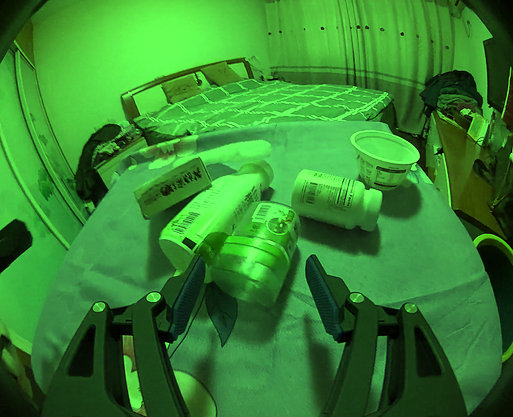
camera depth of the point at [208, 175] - 0.6 ft.
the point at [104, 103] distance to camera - 4.8 ft.
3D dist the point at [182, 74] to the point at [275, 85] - 3.9 ft.
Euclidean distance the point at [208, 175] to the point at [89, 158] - 6.5 ft.
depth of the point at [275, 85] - 7.0 ft.
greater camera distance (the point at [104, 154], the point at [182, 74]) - The point at [182, 74].
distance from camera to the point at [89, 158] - 4.4 ft.
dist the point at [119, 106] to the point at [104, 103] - 0.6 ft.
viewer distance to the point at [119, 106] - 5.3 ft.
